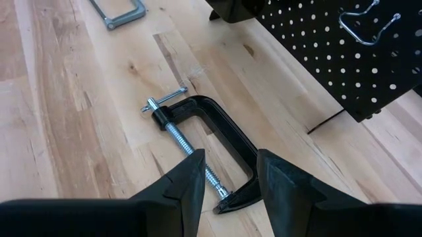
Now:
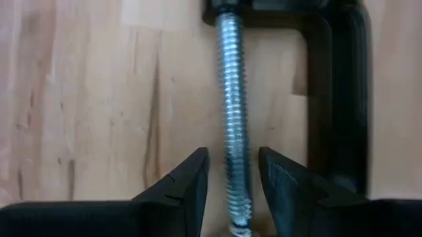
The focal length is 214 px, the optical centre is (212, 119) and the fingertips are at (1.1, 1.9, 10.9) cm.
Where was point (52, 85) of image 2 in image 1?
[115, 186]
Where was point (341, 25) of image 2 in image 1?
[206, 106]
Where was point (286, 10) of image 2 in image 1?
[185, 112]
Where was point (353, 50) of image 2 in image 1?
[215, 110]
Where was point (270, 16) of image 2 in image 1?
[182, 117]
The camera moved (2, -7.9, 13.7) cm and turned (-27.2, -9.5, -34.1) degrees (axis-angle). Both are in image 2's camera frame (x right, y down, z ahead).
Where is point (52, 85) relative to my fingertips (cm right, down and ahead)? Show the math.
In image 1: (115, 186)
Lens distortion: small
Without the rotation = (115, 186) rotated by (27.2, 9.5, 34.1) degrees = (162, 33)
Shift in x = 162 - 52 = 110 px
Pixels from centre = 162 - 212 = -50 px
Depth = (focal length × move right - pixels from centre × move ahead) / shift = (214 × 2 - (-50) × 13.7) / 110 = (428 - (-685)) / 110 = 1113 / 110 = 10.1 cm
Right of the camera = (x - centre x) × depth / focal length = (52 - 212) × 10.1 / 214 = -7.6 cm
Down from the camera = (y - centre y) × depth / focal length = (85 - 119) × 10.1 / 214 = -1.6 cm
Offset = (right, down, depth) - fingertips = (-7.6, -1.6, 10.1) - (1.1, 1.9, 10.9) = (-8.7, -3.5, -0.8) cm
Between the fingers? no
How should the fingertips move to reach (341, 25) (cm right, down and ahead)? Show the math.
In image 1: (206, 106)
Lens distortion: small
Without the rotation = (206, 106) rotated by (27.2, 9.5, 34.1) degrees = (285, 8)
Shift in x = 285 - 341 = -56 px
Pixels from centre = 285 - 212 = 73 px
Depth = (focal length × move right - pixels from centre × move ahead) / shift = (214 × 2 - 73 × 13.7) / (-56) = (428 - 1000.1) / (-56) = -572.1 / (-56) = 10.2 cm
Right of the camera = (x - centre x) × depth / focal length = (341 - 212) × 10.2 / 214 = 6.1 cm
Down from the camera = (y - centre y) × depth / focal length = (25 - 119) × 10.2 / 214 = -4.5 cm
Offset = (right, down, depth) - fingertips = (6.1, -4.5, 10.2) - (1.1, 1.9, 10.9) = (5.0, -6.4, -0.7) cm
Between the fingers? no
